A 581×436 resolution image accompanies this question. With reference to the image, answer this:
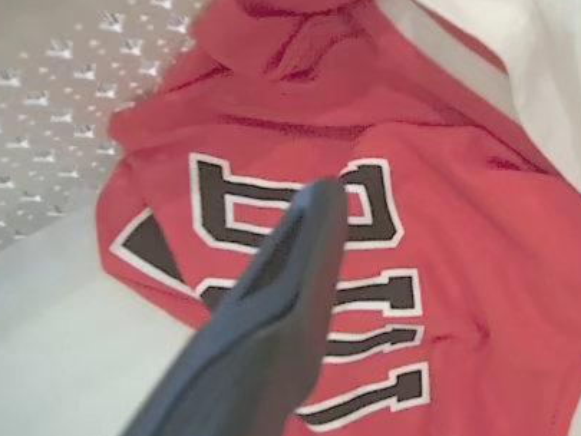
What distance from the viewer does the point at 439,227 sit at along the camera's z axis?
0.621 feet

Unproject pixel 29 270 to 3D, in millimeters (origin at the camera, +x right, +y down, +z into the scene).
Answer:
(-68, 13, 222)

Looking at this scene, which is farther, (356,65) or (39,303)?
(39,303)

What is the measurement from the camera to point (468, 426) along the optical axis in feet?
0.67

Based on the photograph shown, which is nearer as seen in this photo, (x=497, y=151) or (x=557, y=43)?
(x=557, y=43)

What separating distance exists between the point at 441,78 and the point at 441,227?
0.04 meters

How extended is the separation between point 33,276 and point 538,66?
5.85 inches

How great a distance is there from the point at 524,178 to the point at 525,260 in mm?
23

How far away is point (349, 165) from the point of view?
0.20 m

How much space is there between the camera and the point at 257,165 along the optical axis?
20.6 cm

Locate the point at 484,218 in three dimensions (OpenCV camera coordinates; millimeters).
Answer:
(51, 1, 186)

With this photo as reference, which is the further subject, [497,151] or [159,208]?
[159,208]

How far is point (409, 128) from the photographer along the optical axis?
0.19 m

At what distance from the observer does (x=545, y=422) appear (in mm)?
194

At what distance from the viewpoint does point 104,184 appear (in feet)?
0.74

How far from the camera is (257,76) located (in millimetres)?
200
